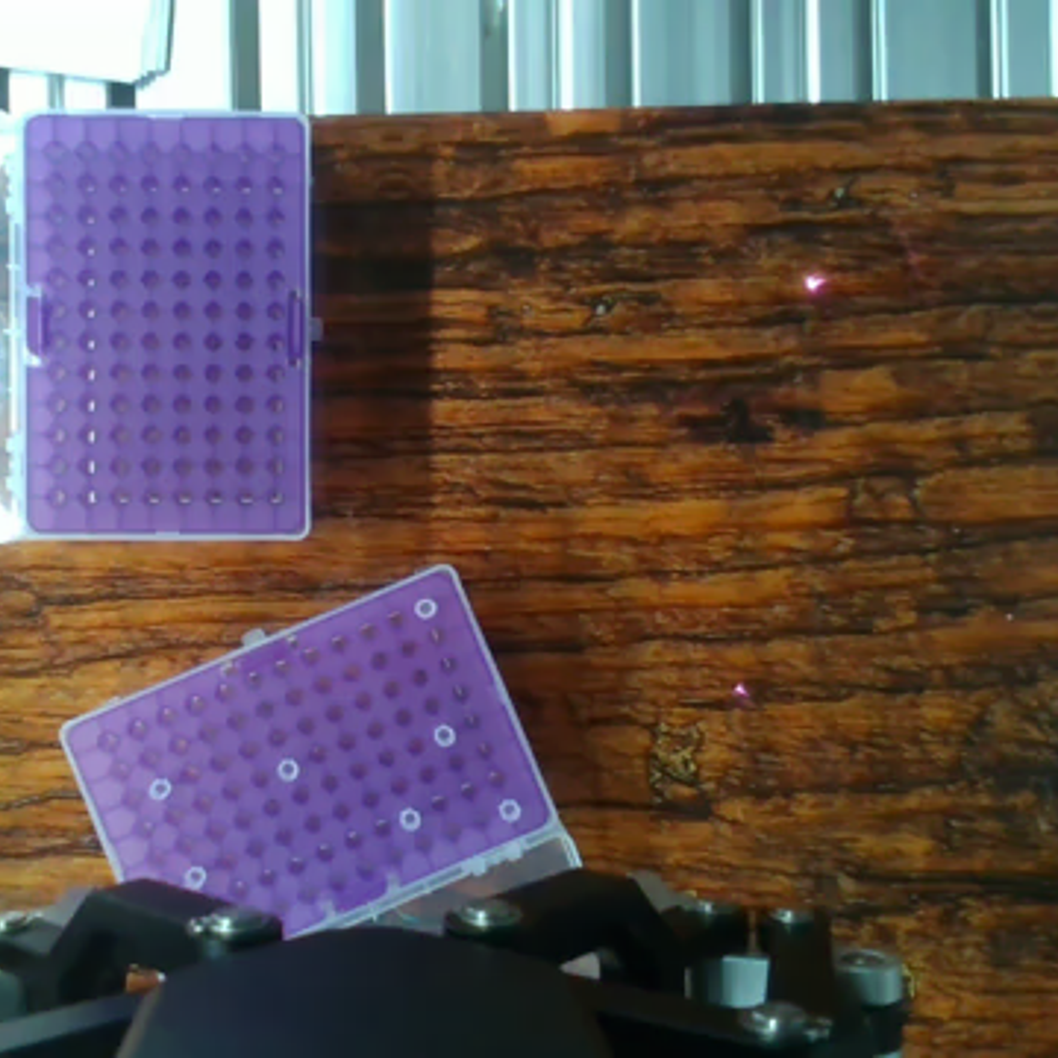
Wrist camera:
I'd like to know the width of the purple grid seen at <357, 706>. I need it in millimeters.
79 millimeters
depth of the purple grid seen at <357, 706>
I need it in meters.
0.381 meters
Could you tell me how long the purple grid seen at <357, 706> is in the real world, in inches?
4.8 inches
